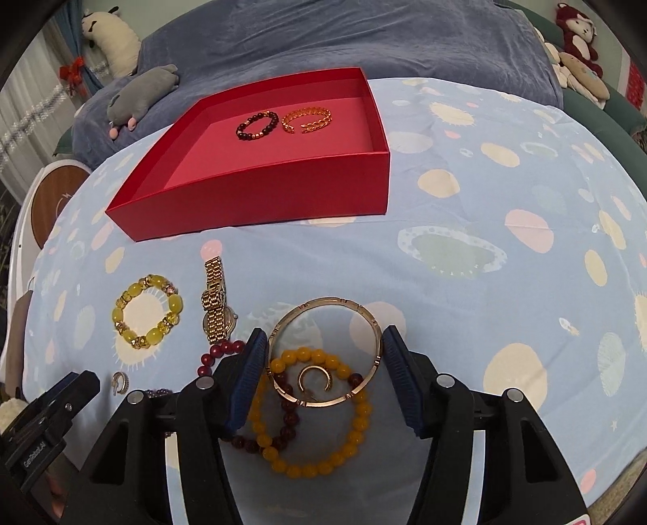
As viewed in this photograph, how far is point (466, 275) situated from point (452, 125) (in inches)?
7.98

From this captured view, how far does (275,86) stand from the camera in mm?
271

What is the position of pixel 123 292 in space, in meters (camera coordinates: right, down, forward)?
(-0.173, 0.018, 0.164)

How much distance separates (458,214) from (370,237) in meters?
0.069

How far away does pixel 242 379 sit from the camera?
8.3 cm

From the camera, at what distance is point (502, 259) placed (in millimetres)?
134

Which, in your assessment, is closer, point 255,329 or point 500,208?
point 255,329

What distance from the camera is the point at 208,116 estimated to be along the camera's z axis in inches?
11.88

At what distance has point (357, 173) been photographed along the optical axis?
135 millimetres

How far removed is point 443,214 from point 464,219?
0.052 ft

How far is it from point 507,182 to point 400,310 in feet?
0.531

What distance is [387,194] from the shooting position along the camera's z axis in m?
0.148

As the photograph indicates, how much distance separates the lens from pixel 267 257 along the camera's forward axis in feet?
0.527

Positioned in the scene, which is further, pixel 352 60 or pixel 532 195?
pixel 352 60

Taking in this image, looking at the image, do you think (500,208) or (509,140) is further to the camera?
(509,140)

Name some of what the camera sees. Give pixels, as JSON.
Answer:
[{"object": "orange bracelet", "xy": [316, 412]}, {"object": "gold bangle", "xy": [326, 355]}]

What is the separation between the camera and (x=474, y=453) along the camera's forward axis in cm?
8.3

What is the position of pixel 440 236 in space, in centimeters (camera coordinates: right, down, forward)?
(7.5, -2.3, 14.9)
